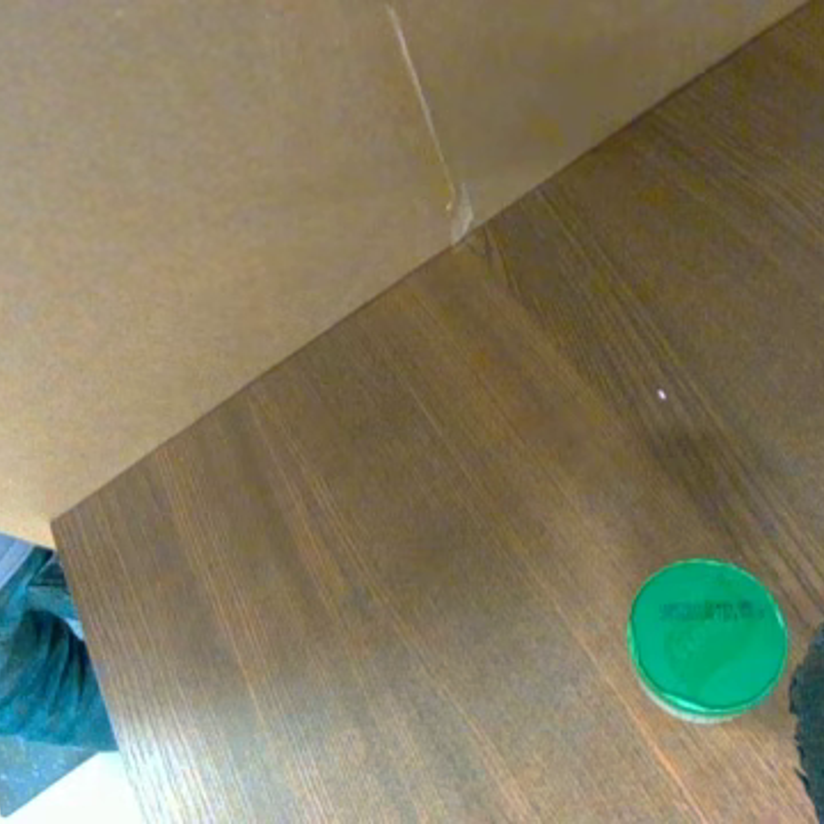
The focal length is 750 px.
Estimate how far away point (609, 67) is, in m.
0.51
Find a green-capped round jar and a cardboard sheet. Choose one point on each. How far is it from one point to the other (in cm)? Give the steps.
Green-capped round jar: pixel (703, 628), depth ~ 32.5 cm
Cardboard sheet: pixel (42, 207), depth ~ 37.2 cm
Gap in the image plane ~ 37.2 cm
Depth gap = 37.2 - 32.5 = 4.7 cm
Distance = sqrt(gap in the image plane**2 + depth gap**2) = sqrt(37.2**2 + 4.7**2) = 37.5 cm
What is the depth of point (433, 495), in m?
0.48
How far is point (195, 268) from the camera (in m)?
0.45
